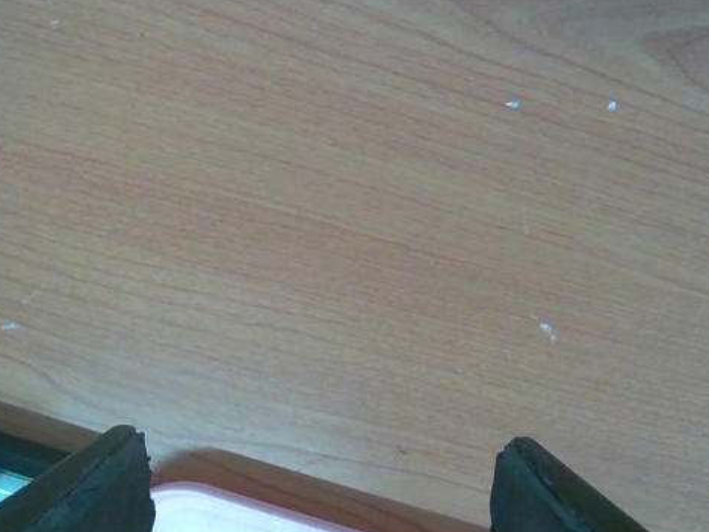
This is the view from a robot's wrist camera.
The spot at pixel (121, 493) has a depth from the camera of 8 cm.
Ranking the spot at pixel (360, 378) and the spot at pixel (517, 507) by depth, the farther comes out as the spot at pixel (360, 378).
In this photo, of the spot at pixel (109, 488) and the spot at pixel (24, 18), the more distant one is the spot at pixel (24, 18).
The spot at pixel (322, 219) lies at roughly 22 cm from the camera.
